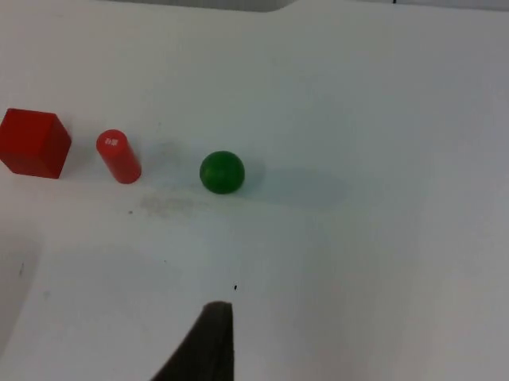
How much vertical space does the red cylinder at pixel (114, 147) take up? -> 6.0 cm.
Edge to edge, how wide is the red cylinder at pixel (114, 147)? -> 2.7 cm.
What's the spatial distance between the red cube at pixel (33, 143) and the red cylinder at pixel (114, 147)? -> 8.1 cm.
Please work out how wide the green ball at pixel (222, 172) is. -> 4.3 cm.
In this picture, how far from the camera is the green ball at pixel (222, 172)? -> 46.4 cm.
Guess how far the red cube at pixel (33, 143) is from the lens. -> 46.3 cm.
